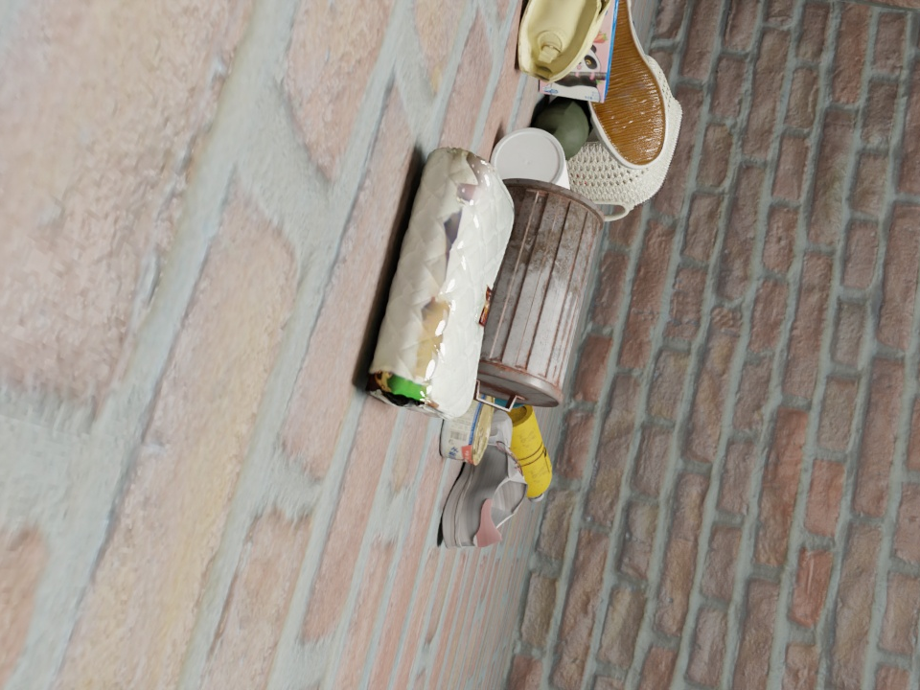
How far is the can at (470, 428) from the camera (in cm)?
100.6
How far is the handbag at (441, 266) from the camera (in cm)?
68.4
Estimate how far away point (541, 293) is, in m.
0.801
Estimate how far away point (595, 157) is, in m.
1.303
